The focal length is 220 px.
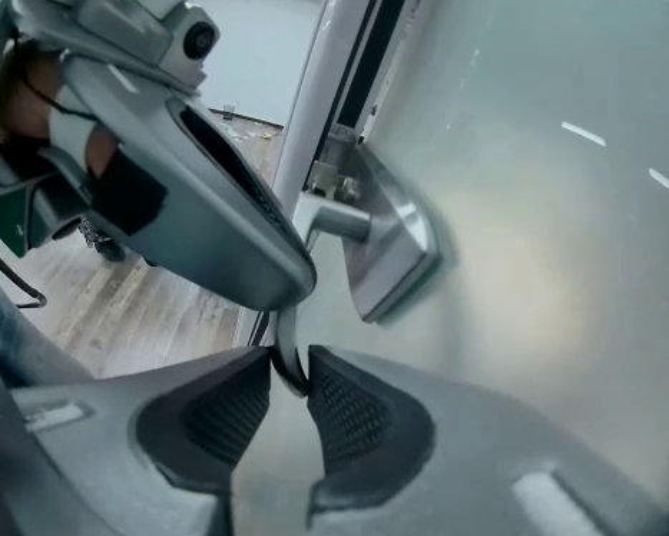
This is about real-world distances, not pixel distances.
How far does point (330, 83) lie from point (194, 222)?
190mm

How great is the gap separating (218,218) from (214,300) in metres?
1.291

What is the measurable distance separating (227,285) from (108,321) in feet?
4.546

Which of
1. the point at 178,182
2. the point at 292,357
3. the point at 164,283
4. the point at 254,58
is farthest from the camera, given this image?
the point at 254,58

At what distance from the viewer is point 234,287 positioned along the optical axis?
6.8cm

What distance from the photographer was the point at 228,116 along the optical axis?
3156mm

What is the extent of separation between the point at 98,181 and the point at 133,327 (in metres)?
1.312

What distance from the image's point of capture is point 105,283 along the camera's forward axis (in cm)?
86.0

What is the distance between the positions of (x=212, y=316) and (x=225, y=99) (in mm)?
4136

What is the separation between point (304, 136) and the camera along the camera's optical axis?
0.615 feet

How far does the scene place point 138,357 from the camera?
30.61 inches

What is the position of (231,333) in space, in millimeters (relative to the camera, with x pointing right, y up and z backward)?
(-543, -369, -1074)

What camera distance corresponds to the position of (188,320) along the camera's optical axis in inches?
39.64

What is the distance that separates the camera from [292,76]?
2.971 m

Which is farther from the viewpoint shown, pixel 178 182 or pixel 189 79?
pixel 189 79

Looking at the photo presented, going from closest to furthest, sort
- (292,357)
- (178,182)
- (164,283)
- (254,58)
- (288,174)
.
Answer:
(178,182), (292,357), (288,174), (164,283), (254,58)

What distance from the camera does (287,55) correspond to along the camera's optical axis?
8.764 ft

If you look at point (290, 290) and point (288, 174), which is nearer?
point (290, 290)

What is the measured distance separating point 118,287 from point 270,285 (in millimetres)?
1488

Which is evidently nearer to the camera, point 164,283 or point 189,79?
point 189,79

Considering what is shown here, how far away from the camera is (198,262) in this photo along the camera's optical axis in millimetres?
60

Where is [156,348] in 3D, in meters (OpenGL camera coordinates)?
(-0.865, -0.448, -0.847)

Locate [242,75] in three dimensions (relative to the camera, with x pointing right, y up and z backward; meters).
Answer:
(-1.521, 3.480, -2.731)
